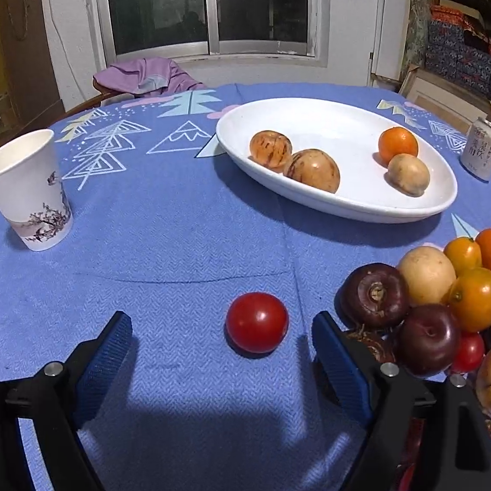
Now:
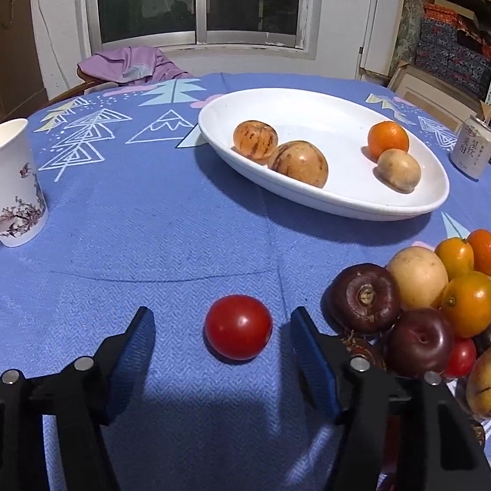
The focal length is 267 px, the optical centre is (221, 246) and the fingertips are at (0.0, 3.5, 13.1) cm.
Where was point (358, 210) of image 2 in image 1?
[370, 213]
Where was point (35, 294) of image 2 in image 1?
[61, 294]
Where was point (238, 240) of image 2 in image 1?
[256, 244]
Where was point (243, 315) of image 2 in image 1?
[261, 311]
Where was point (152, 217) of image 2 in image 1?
[174, 223]
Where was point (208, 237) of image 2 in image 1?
[228, 241]
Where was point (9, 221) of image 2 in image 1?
[36, 226]
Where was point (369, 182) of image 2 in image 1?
[380, 187]
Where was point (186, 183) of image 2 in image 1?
[205, 191]
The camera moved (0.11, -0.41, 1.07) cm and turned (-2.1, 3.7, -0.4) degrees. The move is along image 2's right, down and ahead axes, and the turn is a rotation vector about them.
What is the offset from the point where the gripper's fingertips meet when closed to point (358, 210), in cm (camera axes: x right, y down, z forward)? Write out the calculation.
Match in image 1: (370, 213)
Lens distortion: too large to triangulate
Depth by eye ~ 14.9 cm
Right of the camera ~ 8.6 cm
Down from the camera ~ -2.2 cm
From the fingertips = (right, down, depth) - fingertips = (8.6, -2.2, 14.9) - (0.0, 3.5, 13.1) = (8.6, -5.7, 1.8) cm
If I closed now, would that point be between the fingertips? no
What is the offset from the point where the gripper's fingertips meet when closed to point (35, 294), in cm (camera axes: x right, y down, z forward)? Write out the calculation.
Match in image 1: (61, 294)
Lens distortion: too large to triangulate
Depth by eye ~ 13.9 cm
Right of the camera ~ -12.0 cm
Down from the camera ~ 3.1 cm
From the fingertips = (right, down, depth) - fingertips = (-12.0, 3.1, 13.9) - (0.0, 3.5, 13.1) = (-12.0, -0.4, 0.8) cm
If I closed now, would that point be between the fingertips? no
